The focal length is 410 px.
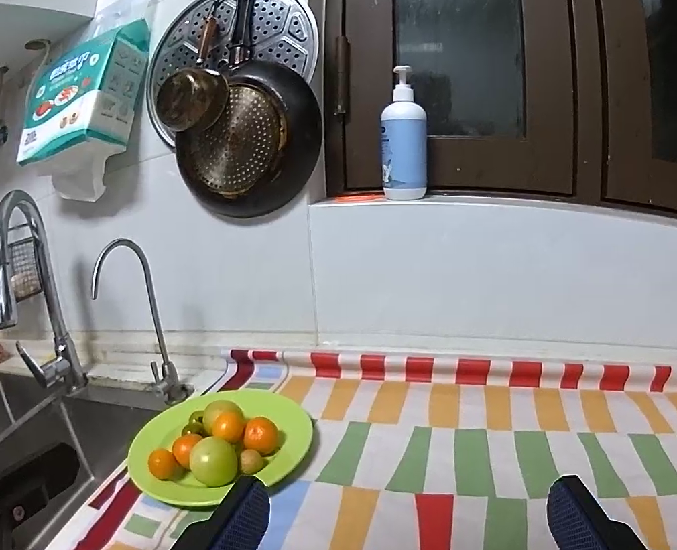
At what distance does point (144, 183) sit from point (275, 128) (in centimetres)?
27.5

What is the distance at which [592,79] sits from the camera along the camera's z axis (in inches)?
18.80

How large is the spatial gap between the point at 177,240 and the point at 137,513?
426 millimetres

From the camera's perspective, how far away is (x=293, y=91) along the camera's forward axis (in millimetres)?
503

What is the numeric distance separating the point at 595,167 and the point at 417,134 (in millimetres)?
263

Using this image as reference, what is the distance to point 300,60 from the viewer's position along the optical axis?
0.519m

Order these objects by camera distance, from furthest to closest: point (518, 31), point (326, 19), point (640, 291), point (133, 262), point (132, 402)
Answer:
point (133, 262) > point (132, 402) > point (326, 19) > point (518, 31) > point (640, 291)

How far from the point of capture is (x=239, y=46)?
51.4 centimetres

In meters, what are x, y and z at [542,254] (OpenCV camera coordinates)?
(0.263, -0.035, 0.495)

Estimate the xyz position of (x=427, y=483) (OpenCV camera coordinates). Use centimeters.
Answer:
(8.2, 19.8, 35.2)

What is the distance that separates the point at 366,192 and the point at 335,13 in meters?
0.302

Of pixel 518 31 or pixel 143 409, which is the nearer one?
pixel 518 31

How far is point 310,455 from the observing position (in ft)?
1.356

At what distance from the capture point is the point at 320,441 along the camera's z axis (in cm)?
43.7

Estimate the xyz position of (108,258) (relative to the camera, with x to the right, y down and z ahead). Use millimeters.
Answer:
(-433, -53, 696)

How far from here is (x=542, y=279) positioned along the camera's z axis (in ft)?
1.649

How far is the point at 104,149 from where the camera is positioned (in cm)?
55.8

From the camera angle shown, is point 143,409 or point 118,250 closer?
point 143,409

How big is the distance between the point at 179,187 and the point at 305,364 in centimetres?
34.5

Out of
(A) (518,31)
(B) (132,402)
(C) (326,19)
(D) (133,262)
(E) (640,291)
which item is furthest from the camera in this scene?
(D) (133,262)

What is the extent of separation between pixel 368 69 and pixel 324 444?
0.520m

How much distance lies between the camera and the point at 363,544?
11.22 inches

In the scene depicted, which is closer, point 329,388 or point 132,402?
point 329,388
